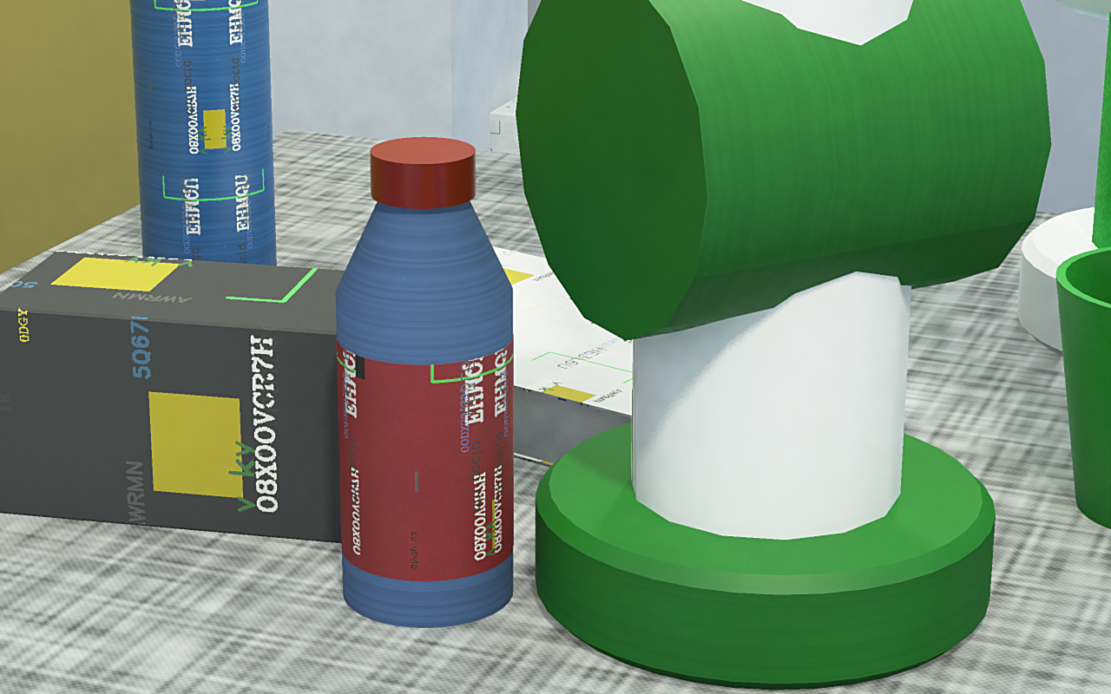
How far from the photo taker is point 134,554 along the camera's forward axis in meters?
0.793

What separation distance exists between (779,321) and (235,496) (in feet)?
0.658

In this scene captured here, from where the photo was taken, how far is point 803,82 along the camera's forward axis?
0.665 metres

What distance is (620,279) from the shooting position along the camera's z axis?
699mm

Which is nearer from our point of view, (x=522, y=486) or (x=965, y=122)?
(x=965, y=122)

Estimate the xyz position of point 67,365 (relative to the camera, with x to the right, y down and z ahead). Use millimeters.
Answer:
(-153, 6, 800)

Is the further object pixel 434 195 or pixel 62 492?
pixel 62 492

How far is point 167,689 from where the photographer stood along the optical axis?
2.320 feet

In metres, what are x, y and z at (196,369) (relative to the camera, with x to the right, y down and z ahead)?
(-0.111, 0.007, 0.791)

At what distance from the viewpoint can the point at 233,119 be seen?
979 millimetres

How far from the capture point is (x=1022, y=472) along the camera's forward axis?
2.825 feet

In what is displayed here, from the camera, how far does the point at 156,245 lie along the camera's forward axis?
998 millimetres

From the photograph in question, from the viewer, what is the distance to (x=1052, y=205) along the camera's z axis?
4247mm

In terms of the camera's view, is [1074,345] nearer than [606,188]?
No

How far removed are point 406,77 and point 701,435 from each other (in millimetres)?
2925

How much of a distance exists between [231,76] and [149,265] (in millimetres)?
153

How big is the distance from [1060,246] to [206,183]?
1.087 ft
